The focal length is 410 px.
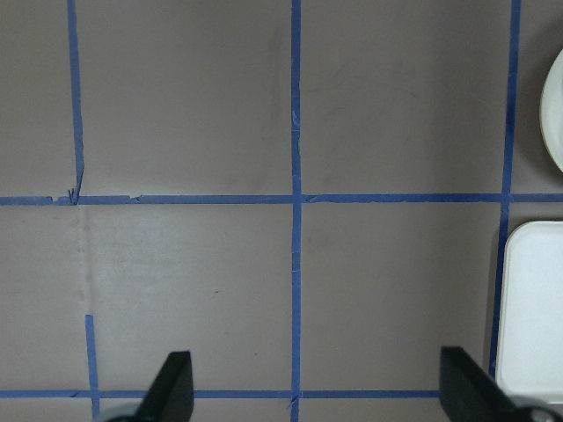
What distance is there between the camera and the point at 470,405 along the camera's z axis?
12.2 cm

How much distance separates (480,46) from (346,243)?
0.260 metres

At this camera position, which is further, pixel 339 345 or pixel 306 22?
pixel 339 345

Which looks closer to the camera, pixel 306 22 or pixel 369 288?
pixel 306 22

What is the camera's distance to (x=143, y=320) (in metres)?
0.486

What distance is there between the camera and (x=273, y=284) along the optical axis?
479 millimetres

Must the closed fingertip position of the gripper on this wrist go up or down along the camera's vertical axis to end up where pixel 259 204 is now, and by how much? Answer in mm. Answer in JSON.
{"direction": "up", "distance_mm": 65}

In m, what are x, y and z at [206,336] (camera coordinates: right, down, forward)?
(-0.092, 0.149, 0.488)

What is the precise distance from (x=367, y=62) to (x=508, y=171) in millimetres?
201

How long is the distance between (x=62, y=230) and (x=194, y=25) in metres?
0.275

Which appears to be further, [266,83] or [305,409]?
[305,409]

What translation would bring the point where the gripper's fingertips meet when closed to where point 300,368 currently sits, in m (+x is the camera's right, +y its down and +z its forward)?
(0.009, 0.132, 0.332)

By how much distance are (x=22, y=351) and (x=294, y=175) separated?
39.0 cm

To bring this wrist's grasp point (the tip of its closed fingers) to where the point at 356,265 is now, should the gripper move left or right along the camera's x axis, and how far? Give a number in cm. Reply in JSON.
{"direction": "right", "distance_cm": 7.3}

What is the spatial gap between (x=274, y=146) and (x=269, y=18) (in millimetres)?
135

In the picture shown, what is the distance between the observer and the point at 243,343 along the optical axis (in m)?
0.489

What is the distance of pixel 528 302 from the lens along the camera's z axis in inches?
18.80

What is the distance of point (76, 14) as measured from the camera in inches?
17.29

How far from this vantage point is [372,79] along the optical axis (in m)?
0.447

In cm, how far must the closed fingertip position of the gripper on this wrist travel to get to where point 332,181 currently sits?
31.9

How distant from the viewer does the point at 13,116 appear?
0.454 meters

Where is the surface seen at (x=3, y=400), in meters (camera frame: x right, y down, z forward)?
(-0.345, 0.235, 0.501)

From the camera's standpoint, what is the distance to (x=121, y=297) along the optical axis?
0.482m

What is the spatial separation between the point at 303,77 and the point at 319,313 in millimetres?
270

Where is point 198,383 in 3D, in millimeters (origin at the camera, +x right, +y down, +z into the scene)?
(-103, 210, 496)
